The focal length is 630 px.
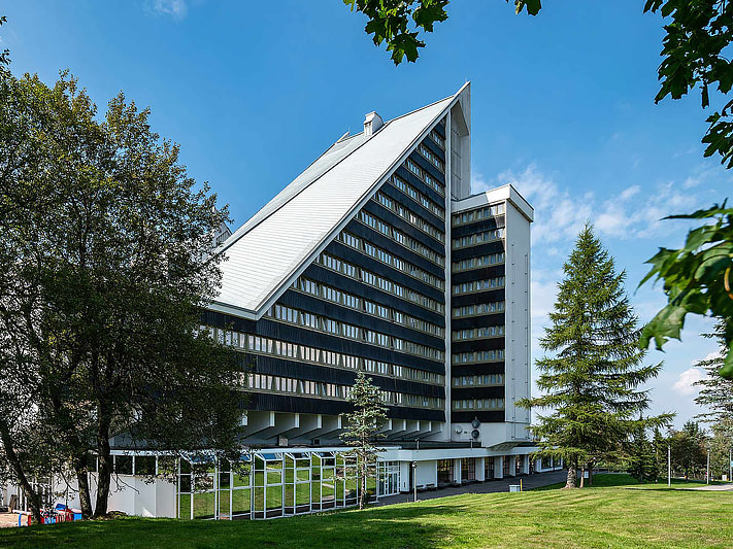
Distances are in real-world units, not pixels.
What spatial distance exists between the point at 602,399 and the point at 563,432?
161 inches

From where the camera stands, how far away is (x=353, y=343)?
55430mm

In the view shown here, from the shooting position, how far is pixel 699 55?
591cm

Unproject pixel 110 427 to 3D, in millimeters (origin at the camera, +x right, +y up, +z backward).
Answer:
(-8246, -4954, -20362)

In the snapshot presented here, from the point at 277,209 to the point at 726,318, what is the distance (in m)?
64.2

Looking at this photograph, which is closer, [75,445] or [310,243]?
[75,445]

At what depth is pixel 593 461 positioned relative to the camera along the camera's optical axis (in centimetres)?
4565

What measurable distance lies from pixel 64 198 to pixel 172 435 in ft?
24.9

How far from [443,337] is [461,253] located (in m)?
10.6

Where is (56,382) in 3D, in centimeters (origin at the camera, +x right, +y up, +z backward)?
(-780, -272, -1586)

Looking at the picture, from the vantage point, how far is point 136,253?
65.9ft

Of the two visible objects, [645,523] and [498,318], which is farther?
[498,318]

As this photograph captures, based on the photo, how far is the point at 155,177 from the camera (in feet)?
68.4

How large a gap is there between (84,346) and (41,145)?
565 centimetres

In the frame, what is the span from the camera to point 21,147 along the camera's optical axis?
55.0ft

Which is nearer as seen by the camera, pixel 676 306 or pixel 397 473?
pixel 676 306

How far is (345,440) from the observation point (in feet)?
137

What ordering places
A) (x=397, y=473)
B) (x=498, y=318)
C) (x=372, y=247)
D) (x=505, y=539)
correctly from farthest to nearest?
(x=498, y=318)
(x=372, y=247)
(x=397, y=473)
(x=505, y=539)

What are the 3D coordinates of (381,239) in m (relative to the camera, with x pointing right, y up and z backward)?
(1.52, 3.46, -62.54)

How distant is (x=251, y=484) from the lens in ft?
115

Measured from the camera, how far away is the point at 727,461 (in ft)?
201

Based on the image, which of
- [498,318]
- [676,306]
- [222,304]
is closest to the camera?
[676,306]

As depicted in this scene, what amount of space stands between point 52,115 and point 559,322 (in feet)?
132
